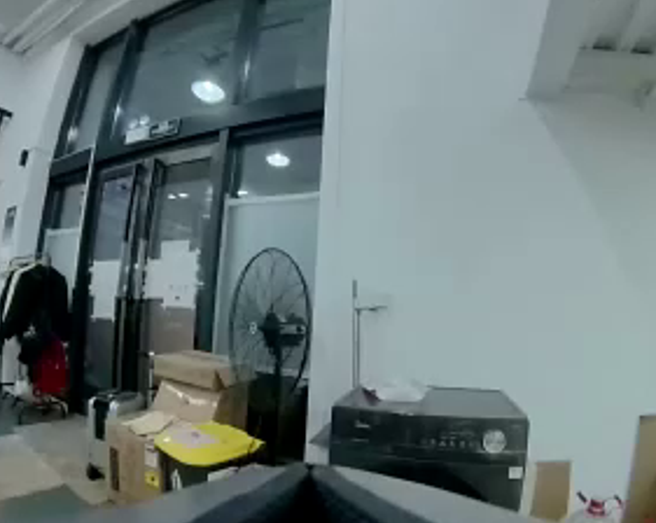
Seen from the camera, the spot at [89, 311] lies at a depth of 2.99 metres.
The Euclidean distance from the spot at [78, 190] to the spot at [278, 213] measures 2.66 metres.
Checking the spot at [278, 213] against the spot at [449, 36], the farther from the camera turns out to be the spot at [278, 213].
